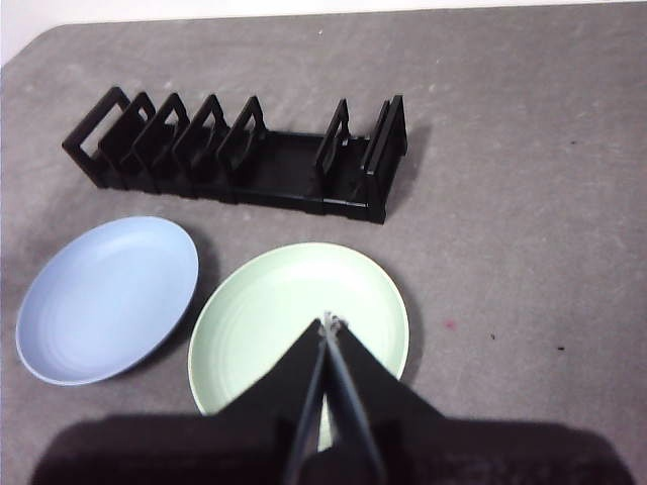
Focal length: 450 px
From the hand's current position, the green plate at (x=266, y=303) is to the left.
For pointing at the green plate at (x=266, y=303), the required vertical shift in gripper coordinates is down.
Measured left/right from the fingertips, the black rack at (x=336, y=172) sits 0.6 centimeters right.
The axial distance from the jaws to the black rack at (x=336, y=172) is 41.2 centimeters.
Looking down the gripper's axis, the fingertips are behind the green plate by 29.0 centimeters.
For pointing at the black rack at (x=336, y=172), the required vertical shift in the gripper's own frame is down.
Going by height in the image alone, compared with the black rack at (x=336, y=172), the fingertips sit lower.
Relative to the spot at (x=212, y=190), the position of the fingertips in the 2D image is lower.
